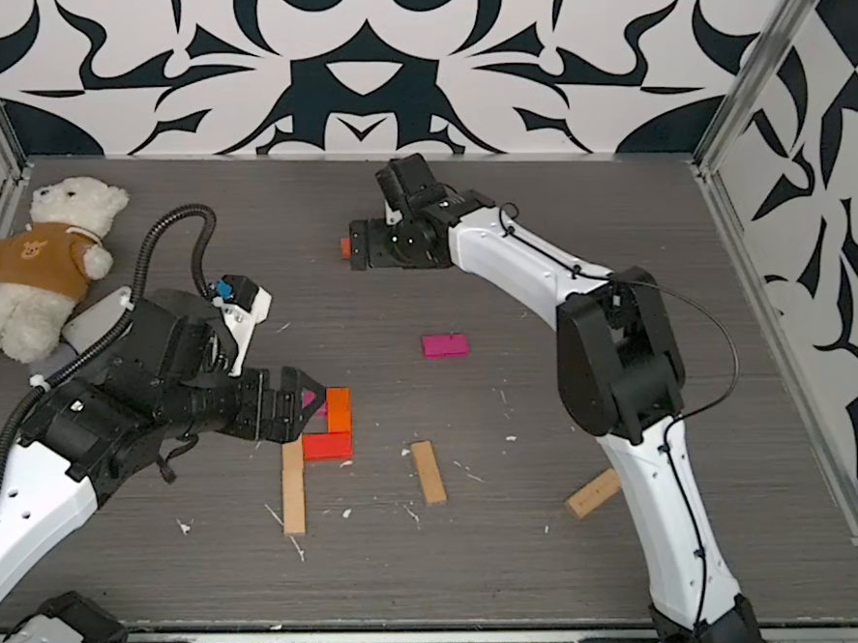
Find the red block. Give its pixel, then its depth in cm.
(334, 446), 91.3 cm
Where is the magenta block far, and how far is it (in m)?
(434, 345), 1.000 m
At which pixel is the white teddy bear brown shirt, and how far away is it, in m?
(40, 272), 0.996 m
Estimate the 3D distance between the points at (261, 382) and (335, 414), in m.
0.301
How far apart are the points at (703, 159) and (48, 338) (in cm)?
108.3
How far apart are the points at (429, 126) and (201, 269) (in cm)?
67.3
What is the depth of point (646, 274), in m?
0.639
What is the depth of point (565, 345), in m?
0.625
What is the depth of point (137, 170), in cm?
125.6
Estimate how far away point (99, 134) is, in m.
1.236
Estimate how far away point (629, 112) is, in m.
1.216
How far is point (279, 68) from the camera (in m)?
1.140
